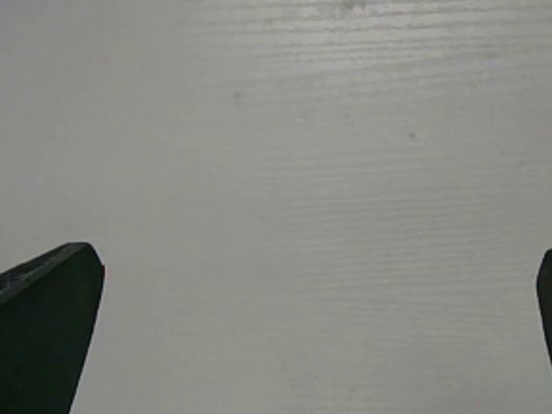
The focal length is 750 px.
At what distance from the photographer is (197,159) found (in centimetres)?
32.1

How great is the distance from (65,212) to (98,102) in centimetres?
5.1

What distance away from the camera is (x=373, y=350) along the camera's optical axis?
0.302 metres

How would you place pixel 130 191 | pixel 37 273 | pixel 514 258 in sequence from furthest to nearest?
pixel 130 191 → pixel 514 258 → pixel 37 273

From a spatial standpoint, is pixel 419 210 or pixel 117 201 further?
pixel 117 201

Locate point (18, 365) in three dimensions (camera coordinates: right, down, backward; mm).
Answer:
(-39, 24, -119)

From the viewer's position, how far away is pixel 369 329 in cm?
30.2

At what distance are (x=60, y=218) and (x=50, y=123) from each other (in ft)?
0.140

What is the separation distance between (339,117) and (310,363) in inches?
4.00

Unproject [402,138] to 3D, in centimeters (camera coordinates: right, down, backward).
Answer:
(5.1, -2.8, -29.6)

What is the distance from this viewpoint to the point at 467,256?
290mm

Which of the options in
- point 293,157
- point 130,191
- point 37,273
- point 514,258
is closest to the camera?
point 37,273

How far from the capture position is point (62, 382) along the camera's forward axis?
0.137m

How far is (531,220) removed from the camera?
0.282 m

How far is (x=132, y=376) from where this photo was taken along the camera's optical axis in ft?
1.093

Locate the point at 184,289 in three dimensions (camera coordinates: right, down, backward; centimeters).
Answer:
(-3.8, 3.5, -32.5)

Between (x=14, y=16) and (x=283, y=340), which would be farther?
(x=14, y=16)

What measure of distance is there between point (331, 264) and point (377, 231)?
0.023 meters

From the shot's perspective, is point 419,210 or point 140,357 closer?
point 419,210

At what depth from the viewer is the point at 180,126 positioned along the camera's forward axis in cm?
32.3

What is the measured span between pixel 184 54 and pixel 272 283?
104 millimetres

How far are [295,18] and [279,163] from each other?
60 millimetres

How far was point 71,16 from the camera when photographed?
33.7 cm
